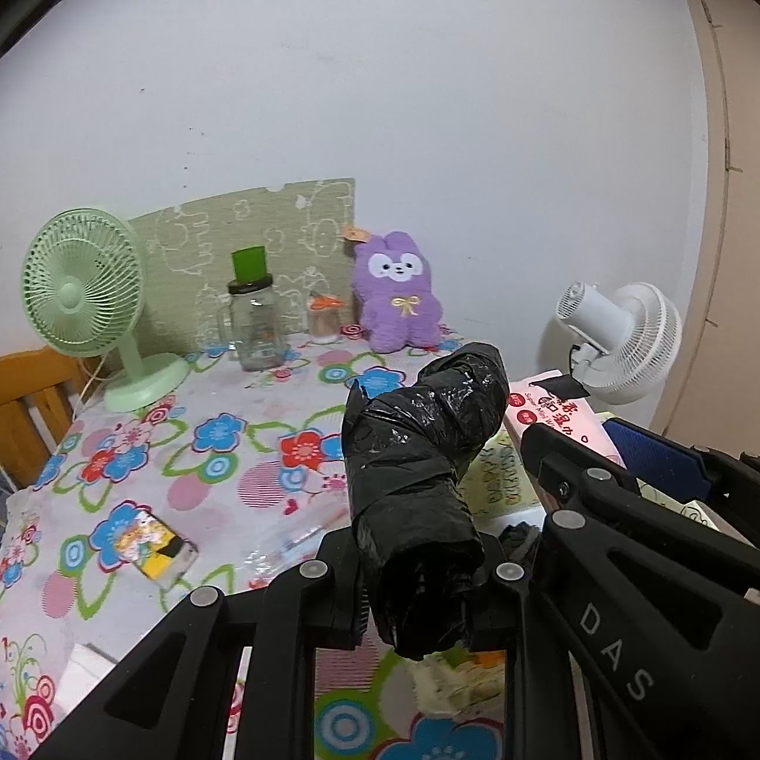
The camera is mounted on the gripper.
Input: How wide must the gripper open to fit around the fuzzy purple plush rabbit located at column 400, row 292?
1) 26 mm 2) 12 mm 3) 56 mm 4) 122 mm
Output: 4
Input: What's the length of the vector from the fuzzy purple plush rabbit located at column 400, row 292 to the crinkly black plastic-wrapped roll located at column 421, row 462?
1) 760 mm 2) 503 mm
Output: 2
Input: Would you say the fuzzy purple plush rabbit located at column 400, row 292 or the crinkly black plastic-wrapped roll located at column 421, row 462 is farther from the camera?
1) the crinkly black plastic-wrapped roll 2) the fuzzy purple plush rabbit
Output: 2
